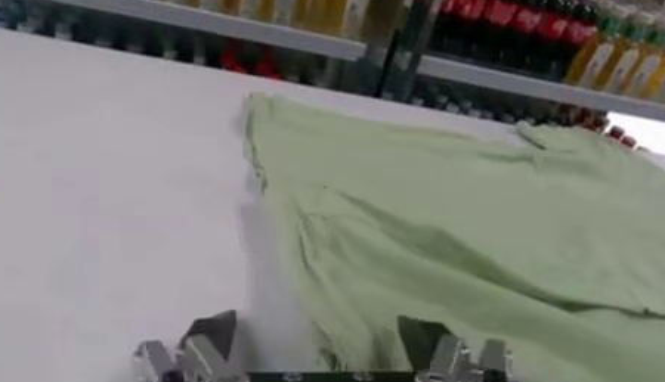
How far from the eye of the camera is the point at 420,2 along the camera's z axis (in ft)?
3.122

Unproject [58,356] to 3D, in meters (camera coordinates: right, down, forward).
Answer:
(-0.109, 0.065, 0.181)

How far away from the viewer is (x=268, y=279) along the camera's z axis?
10.06 inches

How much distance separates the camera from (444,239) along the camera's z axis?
0.322 meters

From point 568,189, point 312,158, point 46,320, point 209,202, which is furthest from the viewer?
point 568,189

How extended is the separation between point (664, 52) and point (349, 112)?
1.117m

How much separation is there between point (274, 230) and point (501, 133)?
1.215ft

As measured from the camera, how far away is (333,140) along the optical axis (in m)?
0.422

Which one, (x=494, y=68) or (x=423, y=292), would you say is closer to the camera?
(x=423, y=292)

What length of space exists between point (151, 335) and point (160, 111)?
224mm

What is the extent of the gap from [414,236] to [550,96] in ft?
3.457

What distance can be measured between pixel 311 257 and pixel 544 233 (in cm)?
21.4

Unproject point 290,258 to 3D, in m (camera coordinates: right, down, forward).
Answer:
(-0.024, 0.038, 0.267)

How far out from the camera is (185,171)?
0.320 metres

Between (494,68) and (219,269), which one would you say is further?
(494,68)

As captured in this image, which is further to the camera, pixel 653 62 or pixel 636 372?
pixel 653 62

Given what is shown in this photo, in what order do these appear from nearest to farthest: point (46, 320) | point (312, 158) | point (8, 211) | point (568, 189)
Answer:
point (46, 320) < point (8, 211) < point (312, 158) < point (568, 189)

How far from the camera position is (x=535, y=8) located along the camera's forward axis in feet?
3.688

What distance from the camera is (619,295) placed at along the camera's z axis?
0.336 metres

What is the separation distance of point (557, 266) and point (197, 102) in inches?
12.13

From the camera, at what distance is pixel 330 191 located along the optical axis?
13.39 inches

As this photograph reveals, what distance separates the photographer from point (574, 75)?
4.097 feet

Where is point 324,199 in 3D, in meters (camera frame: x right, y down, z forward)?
(-0.006, 0.006, 0.326)
